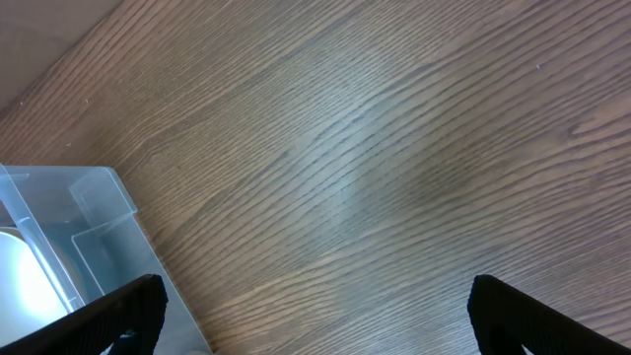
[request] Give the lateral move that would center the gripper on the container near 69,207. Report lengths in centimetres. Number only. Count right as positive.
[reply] -27.4
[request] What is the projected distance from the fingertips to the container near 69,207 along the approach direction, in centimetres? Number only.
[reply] 23.4
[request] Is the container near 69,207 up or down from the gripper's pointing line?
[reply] down
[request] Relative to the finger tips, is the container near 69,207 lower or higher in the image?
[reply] higher
